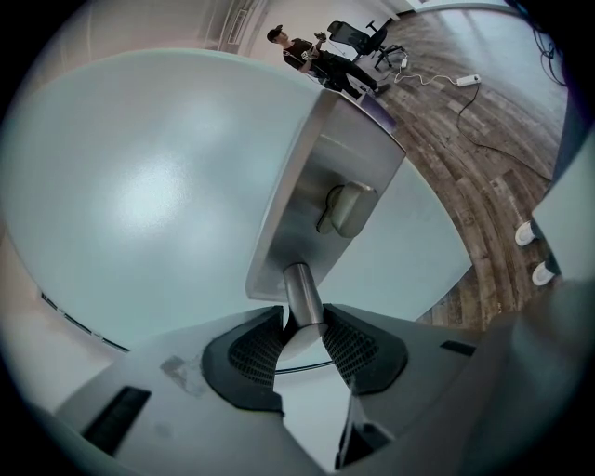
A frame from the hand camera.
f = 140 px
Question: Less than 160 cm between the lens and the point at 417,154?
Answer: Yes.

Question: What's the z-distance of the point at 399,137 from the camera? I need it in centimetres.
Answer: I'd say 104 cm.

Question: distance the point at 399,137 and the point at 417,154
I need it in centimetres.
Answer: I get 35 cm.

